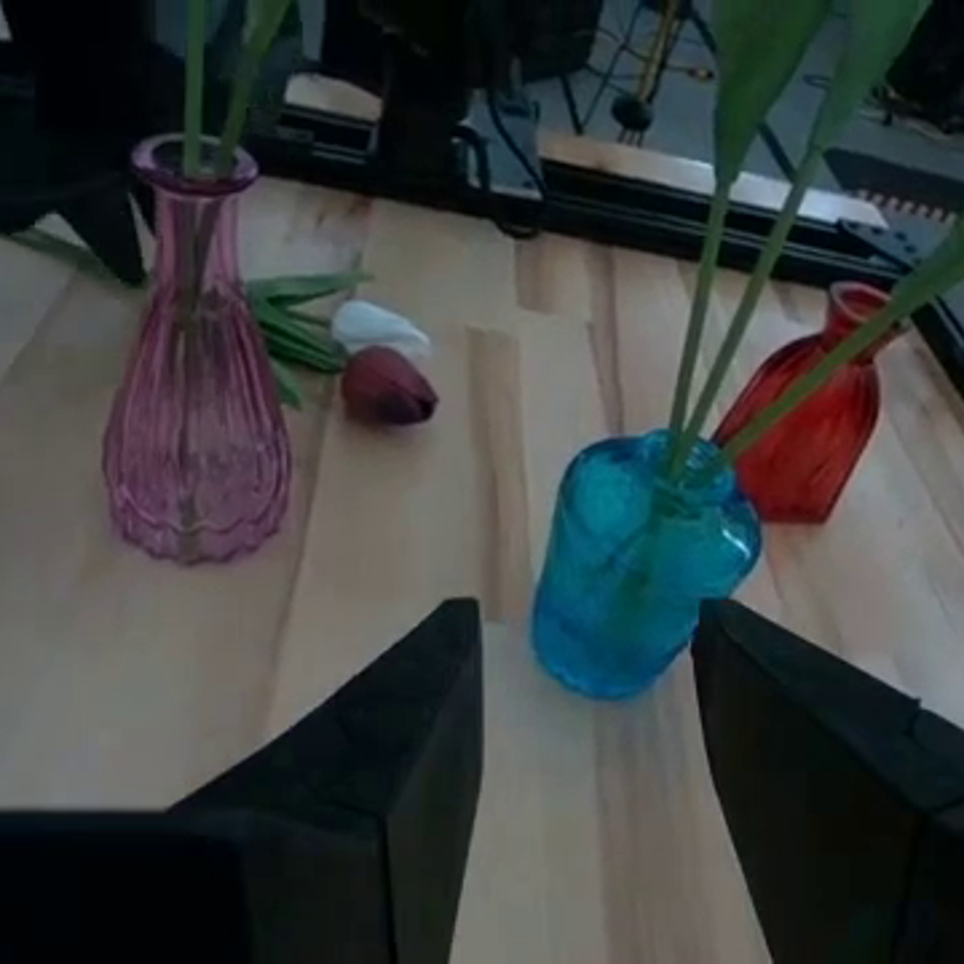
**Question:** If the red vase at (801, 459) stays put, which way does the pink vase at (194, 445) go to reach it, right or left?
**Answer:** right

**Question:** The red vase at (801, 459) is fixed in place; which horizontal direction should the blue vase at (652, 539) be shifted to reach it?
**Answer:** right

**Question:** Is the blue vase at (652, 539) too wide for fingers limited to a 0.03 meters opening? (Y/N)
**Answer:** Y

